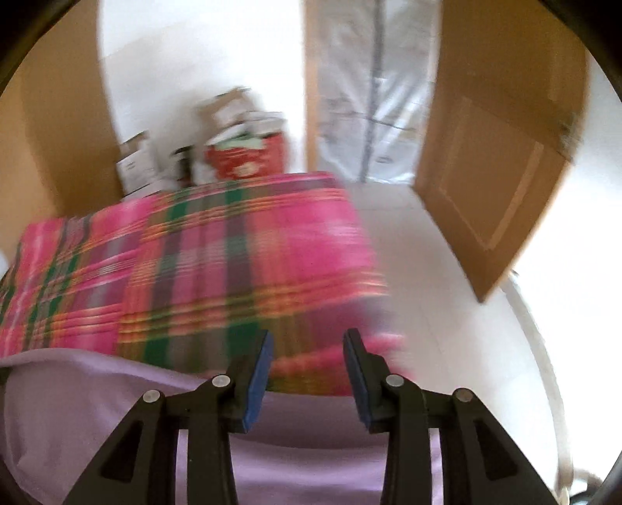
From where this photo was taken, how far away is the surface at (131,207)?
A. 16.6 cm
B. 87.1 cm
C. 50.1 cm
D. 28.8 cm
D
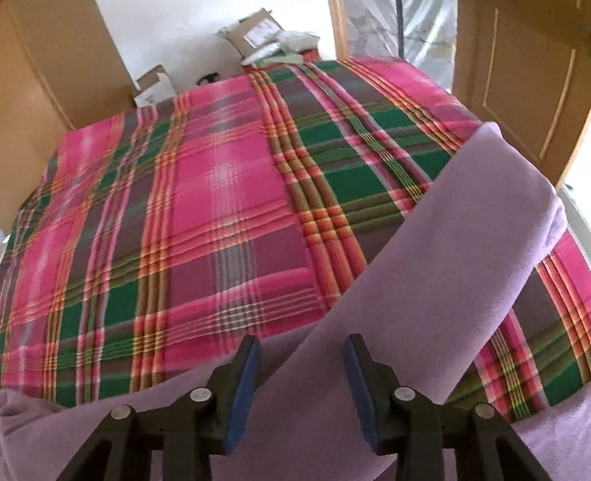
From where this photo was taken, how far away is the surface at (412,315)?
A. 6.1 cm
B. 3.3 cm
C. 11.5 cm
C
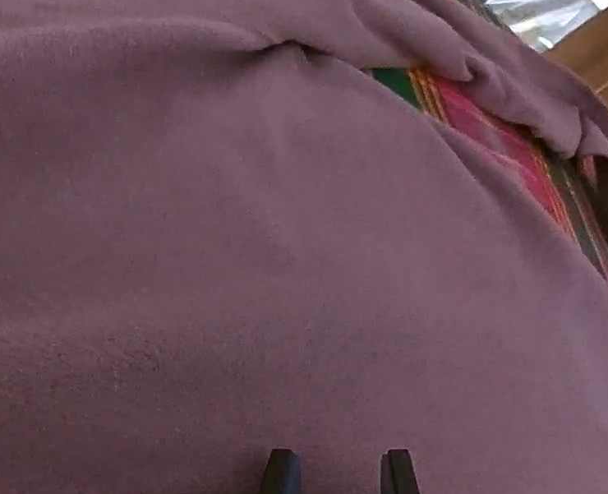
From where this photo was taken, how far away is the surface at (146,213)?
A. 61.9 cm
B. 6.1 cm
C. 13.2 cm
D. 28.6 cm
C
